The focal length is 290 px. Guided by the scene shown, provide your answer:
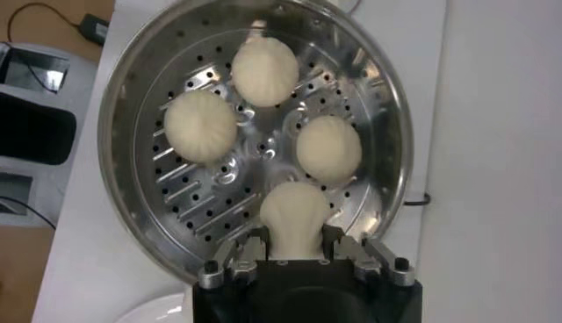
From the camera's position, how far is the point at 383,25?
548 millimetres

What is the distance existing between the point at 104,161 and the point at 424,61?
566 millimetres

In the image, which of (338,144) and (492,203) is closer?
(338,144)

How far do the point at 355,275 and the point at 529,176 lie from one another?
53.9 cm

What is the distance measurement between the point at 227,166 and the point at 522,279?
54.0 cm

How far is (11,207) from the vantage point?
33.55 inches

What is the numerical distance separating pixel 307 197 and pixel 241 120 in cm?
14.3

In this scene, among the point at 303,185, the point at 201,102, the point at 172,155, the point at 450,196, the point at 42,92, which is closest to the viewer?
the point at 303,185

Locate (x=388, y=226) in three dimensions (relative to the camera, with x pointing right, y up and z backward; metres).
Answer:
(0.103, -0.058, -0.281)

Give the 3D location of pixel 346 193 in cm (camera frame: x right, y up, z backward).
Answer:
(7.4, -3.1, -33.9)

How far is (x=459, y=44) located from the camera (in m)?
0.543

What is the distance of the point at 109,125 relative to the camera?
0.250m

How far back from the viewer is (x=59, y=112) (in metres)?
0.861

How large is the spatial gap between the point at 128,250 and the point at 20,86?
86.9 centimetres

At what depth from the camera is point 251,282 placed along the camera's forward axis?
0.149 m

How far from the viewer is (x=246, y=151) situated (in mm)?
330

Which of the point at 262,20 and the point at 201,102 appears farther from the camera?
the point at 262,20

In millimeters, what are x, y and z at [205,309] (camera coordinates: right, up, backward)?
(-36, -66, -133)

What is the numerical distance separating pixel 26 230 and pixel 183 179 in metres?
1.111

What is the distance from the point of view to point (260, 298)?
0.135 meters

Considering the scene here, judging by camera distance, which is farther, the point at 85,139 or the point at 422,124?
the point at 422,124

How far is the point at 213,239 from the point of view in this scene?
1.046 feet

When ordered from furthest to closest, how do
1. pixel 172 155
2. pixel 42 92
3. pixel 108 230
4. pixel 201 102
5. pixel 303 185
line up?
pixel 42 92, pixel 108 230, pixel 172 155, pixel 201 102, pixel 303 185
